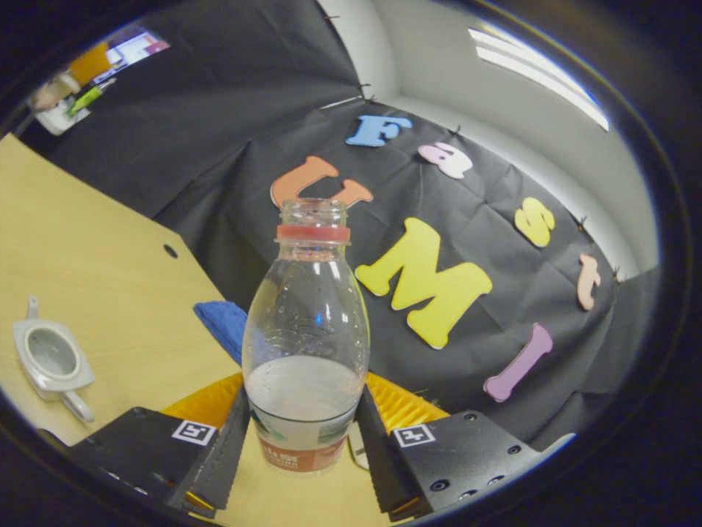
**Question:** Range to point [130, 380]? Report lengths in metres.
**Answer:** 0.131 m

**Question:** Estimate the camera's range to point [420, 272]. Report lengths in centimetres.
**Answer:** 64.0 cm

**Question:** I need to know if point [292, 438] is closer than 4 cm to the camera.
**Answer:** no

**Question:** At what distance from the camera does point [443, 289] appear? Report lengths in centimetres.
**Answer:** 61.8 cm

